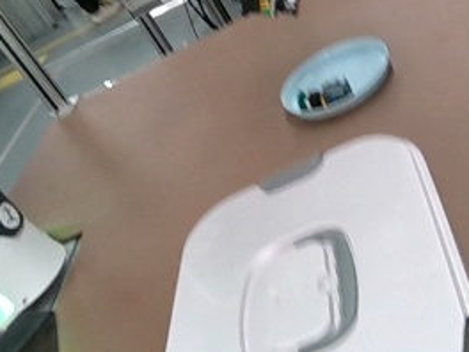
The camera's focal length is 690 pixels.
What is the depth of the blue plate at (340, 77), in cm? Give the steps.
Actual size ~ 18.3 cm
Edges: (283, 106), (388, 54)
Size in the image = sqrt((388 - 283)**2 + (106 - 54)**2) = 117 px
Depth = focal length * actual size / size in the image = 690 * 18.3 / 117 = 107.9 cm
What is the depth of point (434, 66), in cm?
100.4
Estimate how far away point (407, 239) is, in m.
0.69
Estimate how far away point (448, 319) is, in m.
0.58
